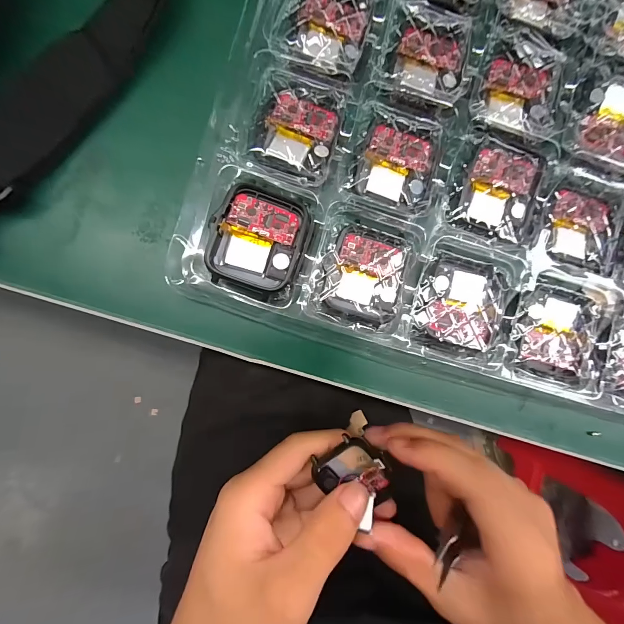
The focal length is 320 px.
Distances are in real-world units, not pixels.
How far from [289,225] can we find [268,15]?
96 millimetres

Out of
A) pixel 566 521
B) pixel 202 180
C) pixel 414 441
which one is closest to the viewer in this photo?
pixel 202 180

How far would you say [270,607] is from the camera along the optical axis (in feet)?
0.460

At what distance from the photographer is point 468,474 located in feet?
0.497

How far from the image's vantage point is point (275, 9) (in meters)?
0.144

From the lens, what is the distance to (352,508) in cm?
16.4

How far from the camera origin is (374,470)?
7.16 inches

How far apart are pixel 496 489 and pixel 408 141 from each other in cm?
17.2

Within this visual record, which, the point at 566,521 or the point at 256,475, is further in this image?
the point at 566,521

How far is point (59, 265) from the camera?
15.8cm

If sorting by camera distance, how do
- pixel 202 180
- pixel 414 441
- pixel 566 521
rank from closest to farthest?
pixel 202 180 < pixel 414 441 < pixel 566 521

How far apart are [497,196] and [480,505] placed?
0.487ft

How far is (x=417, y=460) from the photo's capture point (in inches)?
6.23

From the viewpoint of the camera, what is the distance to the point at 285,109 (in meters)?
0.154

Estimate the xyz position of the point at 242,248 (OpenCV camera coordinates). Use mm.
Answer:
(-31, -28, 139)

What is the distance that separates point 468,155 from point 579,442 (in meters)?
0.158

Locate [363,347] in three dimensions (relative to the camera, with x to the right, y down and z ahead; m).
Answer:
(0.027, 0.018, 0.166)

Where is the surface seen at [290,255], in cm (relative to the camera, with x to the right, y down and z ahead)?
(-0.9, -2.5, 14.0)

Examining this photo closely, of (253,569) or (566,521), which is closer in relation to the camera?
(253,569)

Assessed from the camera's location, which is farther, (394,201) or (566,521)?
(566,521)

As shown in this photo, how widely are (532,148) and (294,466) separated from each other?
0.664 ft

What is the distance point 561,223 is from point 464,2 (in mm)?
117

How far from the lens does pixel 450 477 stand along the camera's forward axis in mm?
153
